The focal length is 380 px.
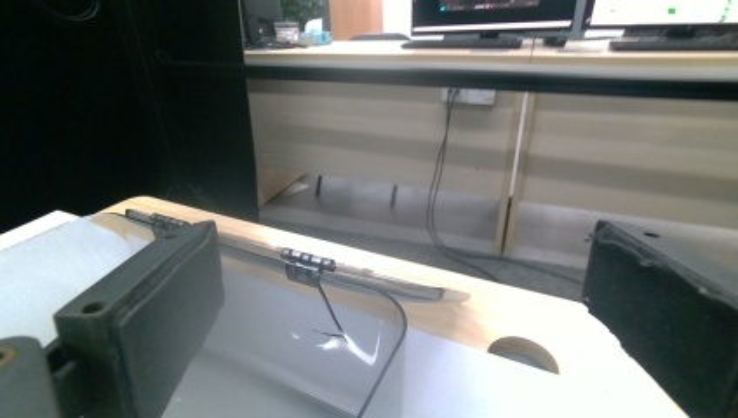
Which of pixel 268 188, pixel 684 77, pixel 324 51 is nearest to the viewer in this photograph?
pixel 684 77

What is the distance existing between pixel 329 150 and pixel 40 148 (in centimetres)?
93.0

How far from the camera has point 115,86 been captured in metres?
1.236

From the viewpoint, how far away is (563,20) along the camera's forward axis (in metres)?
1.322

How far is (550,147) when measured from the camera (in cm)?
123.8

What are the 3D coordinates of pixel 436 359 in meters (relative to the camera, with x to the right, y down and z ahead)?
(0.045, 0.101, 0.252)

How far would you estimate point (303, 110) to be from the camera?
60.38 inches

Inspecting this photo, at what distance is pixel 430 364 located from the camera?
24.8cm

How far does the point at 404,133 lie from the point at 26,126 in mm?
1145

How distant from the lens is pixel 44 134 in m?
1.095

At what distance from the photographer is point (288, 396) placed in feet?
0.761

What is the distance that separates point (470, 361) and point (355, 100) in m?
1.281

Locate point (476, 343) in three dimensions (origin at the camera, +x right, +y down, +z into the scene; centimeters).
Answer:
(8.4, 10.6, 29.4)

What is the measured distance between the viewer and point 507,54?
3.870 feet

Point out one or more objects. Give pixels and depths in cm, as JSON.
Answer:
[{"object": "wooden strip", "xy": [488, 314], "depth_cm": 31.9}]

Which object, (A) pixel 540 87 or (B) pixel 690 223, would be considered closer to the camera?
(A) pixel 540 87

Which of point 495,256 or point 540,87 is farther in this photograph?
point 495,256

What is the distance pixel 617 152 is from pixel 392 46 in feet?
2.912
